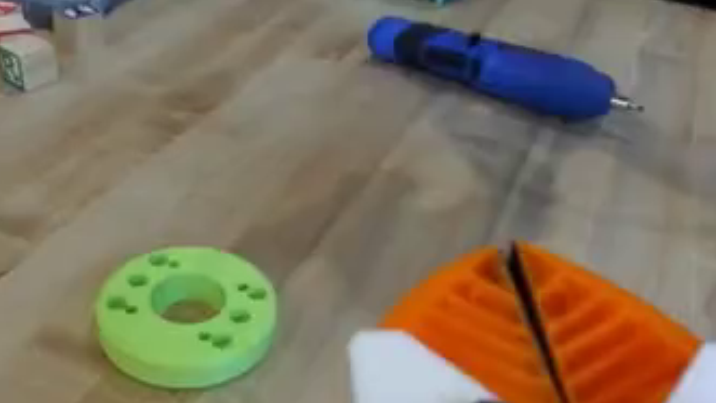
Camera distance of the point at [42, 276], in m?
0.414 m
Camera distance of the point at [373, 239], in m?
0.477 m
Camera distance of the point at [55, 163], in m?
0.503 m
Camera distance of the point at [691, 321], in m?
0.450 m
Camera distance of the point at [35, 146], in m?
0.517 m
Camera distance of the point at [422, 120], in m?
0.612 m
